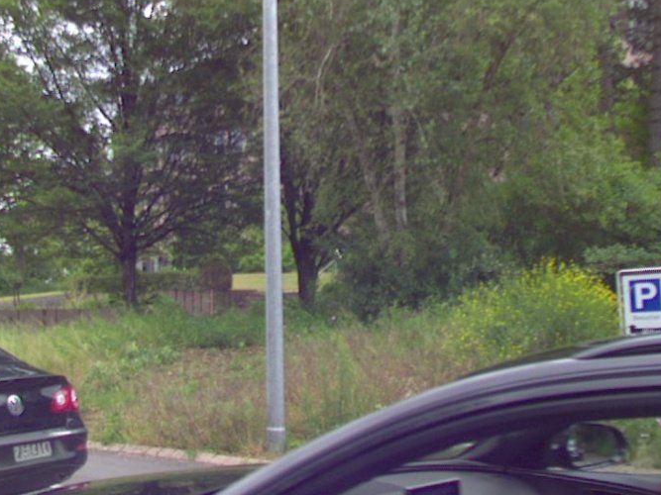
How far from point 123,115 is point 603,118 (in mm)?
8267

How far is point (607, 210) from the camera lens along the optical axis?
45.3 feet

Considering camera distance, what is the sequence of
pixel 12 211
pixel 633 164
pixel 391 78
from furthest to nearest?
pixel 12 211 > pixel 633 164 > pixel 391 78

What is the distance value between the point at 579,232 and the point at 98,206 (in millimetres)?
8139

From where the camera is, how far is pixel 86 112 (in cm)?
1758

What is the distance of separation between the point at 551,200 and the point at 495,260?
102 centimetres

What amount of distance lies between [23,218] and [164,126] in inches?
122

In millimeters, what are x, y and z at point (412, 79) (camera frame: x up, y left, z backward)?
(1705, -813, -10765)

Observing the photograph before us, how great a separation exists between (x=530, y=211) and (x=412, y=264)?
2739 millimetres

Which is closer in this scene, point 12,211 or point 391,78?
point 391,78

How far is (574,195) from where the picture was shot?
13.9 m

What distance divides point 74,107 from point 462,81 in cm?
785

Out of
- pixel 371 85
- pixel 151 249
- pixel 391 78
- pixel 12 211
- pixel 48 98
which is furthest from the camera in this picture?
pixel 151 249

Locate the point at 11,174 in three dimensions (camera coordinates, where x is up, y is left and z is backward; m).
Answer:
(1.42, 6.32, -18.96)

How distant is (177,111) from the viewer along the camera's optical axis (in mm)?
18994

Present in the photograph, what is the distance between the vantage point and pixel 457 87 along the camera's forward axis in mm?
12297

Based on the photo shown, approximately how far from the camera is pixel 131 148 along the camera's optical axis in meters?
18.7

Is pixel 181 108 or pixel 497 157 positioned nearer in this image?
pixel 497 157

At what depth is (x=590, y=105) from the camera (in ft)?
47.3

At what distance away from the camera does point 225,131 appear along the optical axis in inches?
760

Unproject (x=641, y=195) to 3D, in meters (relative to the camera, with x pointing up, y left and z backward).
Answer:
(0.65, -4.03, -14.06)

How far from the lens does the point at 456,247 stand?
12.4m
